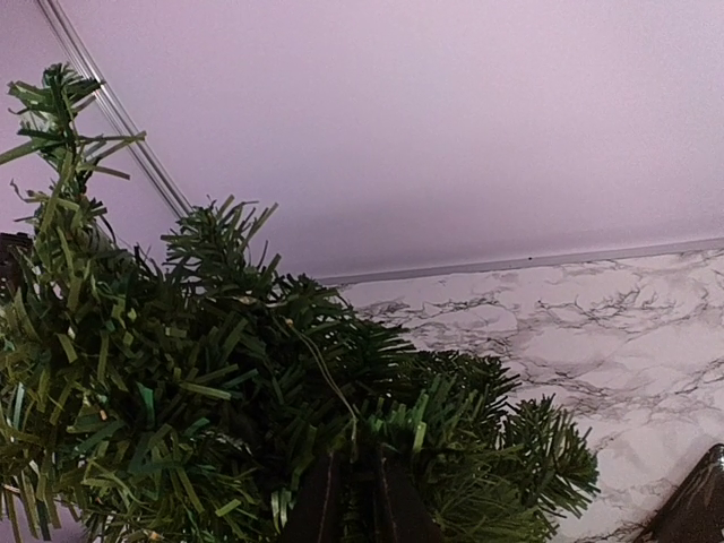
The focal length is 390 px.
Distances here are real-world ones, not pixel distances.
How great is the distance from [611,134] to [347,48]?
36.4 cm

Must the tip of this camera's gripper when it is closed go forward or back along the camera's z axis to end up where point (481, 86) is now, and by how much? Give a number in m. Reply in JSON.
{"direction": "forward", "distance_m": 0.342}

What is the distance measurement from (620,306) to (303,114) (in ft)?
1.729

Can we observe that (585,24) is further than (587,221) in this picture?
No

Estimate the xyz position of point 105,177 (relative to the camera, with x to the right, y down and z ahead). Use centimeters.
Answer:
(-49.6, -18.4, 66.3)

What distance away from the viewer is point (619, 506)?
0.872ft

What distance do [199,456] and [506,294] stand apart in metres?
0.529

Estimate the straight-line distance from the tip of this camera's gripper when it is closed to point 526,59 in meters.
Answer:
0.471

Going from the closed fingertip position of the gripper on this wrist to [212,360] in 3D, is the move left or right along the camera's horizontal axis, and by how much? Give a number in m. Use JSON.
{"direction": "left", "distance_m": 0.039}

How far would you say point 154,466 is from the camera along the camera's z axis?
7.0 cm

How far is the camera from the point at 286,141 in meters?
0.602

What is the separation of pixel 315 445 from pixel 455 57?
467mm

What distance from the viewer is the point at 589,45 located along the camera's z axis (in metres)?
0.344

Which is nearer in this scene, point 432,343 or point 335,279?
point 432,343

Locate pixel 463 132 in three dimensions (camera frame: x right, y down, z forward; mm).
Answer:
(150, -183, 491)

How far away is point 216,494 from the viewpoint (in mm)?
82

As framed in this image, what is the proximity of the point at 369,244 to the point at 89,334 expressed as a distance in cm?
63.4

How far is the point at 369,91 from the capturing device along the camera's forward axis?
1.627 feet

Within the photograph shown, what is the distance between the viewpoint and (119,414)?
0.071 metres

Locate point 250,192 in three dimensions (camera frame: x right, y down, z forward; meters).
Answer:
(-0.191, -0.142, 0.708)

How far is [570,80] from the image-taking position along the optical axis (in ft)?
1.260

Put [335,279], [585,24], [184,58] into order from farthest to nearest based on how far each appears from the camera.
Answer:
[335,279]
[184,58]
[585,24]

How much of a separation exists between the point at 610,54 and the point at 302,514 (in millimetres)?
512

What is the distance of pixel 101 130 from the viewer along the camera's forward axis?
64.9cm

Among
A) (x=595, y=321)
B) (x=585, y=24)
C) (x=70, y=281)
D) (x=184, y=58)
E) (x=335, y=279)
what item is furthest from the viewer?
(x=335, y=279)

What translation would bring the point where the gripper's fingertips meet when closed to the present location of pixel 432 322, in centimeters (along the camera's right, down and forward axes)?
(11.8, 2.9, 47.3)

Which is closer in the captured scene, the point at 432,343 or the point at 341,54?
the point at 341,54
